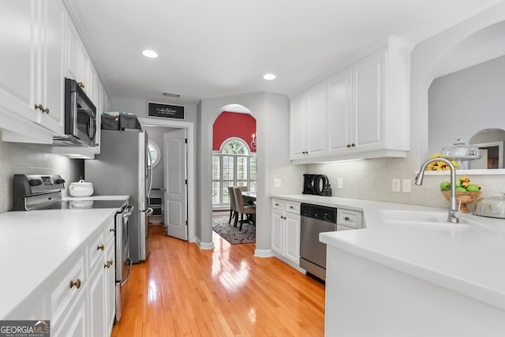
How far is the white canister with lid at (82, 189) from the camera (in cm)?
266.4
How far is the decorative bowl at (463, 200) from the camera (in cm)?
176.9
